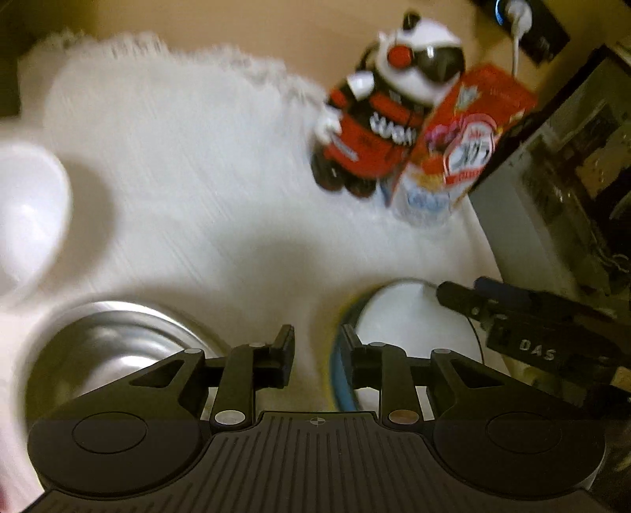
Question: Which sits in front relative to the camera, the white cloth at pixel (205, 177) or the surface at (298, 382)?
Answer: The surface at (298, 382)

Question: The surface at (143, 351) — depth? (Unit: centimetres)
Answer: About 19.1 centimetres

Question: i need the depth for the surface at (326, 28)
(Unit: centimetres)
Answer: About 27.3 centimetres

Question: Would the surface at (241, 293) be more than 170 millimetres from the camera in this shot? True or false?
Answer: True

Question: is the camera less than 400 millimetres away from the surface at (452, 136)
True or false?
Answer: True

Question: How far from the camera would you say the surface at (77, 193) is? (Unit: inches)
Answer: About 8.8 inches

